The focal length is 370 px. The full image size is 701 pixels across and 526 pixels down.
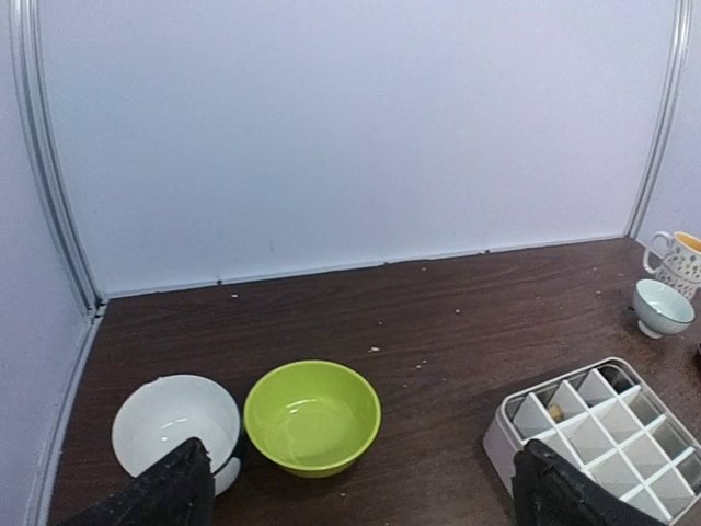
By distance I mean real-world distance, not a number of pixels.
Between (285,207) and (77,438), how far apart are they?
408 millimetres

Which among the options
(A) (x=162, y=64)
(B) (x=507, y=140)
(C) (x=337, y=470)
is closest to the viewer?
(C) (x=337, y=470)

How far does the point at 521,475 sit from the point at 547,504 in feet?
0.05

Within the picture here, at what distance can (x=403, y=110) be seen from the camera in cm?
49.8

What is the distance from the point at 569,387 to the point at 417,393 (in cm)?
15.6

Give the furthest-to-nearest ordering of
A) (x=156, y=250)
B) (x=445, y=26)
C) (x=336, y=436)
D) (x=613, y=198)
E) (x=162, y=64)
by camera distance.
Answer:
1. (x=613, y=198)
2. (x=156, y=250)
3. (x=445, y=26)
4. (x=162, y=64)
5. (x=336, y=436)

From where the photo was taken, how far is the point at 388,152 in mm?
527

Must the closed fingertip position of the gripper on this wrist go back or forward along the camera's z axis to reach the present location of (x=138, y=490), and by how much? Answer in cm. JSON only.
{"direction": "back", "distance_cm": 3.2}

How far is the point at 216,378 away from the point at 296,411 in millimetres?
106

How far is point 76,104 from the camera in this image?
1.164 feet

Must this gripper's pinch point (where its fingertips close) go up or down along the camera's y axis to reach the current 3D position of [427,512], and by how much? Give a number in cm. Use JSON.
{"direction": "down", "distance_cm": 14.4}

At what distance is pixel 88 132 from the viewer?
0.38 meters

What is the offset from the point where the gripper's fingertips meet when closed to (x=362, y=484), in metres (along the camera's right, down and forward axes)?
(0.000, 0.127, 0.187)

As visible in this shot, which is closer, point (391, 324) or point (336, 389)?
point (336, 389)

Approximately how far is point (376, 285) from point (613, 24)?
694mm

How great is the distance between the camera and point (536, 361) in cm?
41.1

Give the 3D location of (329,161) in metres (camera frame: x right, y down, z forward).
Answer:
(-0.045, -0.160, 0.510)

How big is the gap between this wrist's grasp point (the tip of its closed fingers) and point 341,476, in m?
0.23

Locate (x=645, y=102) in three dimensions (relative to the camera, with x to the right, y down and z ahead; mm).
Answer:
(648, -388, 603)

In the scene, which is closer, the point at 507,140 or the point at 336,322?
the point at 336,322

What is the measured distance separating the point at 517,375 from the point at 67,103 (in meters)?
0.67

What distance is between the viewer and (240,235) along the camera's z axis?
0.53 meters

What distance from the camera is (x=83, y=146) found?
38.7 centimetres

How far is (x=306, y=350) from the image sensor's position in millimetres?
419

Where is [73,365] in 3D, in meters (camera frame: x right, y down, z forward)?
(-0.392, 0.126, 0.390)

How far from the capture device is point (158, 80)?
0.38 m
